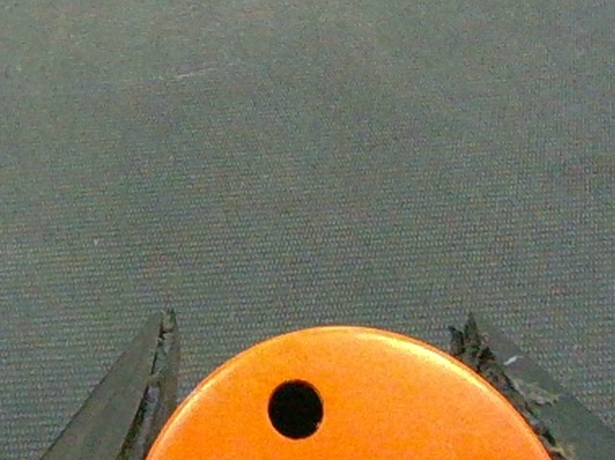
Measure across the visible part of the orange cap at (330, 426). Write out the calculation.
True size ≈ 3.9 cm
Edges: (165, 426), (527, 426)
Size in pixels = 527 − 165 = 362 px
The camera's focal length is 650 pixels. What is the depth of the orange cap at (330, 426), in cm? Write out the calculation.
Depth = focal length × true size ÷ size in pixels = 650 × 3.9 ÷ 362 = 7.0 cm
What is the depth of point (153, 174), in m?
0.279
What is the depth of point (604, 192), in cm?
25.1
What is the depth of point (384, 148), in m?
0.274
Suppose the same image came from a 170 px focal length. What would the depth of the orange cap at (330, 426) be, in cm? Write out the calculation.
Depth = focal length × true size ÷ size in pixels = 170 × 3.9 ÷ 362 = 1.8 cm
